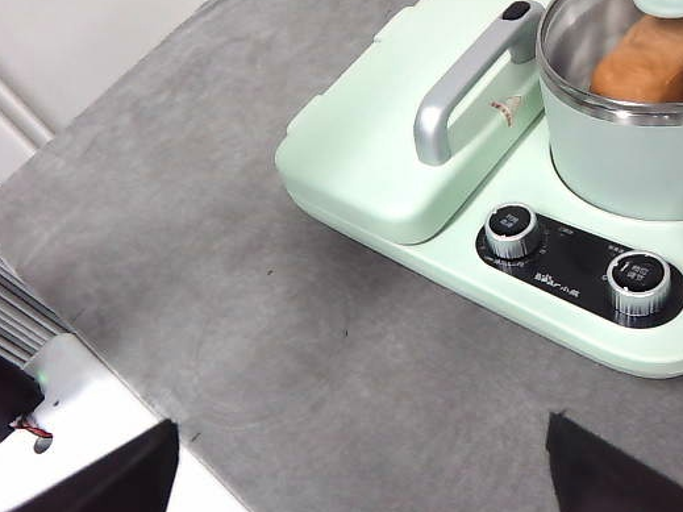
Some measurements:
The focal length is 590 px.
**When swapping the orange-brown potato located at (663, 62) and the lid located at (371, 157), which object travels toward the right of the frame: the orange-brown potato located at (663, 62) or the lid located at (371, 157)?**
The lid.

**In a mirrored copy of the camera image, which side of the orange-brown potato located at (663, 62) would the lid located at (371, 157) appear on: left or right?**
Right.

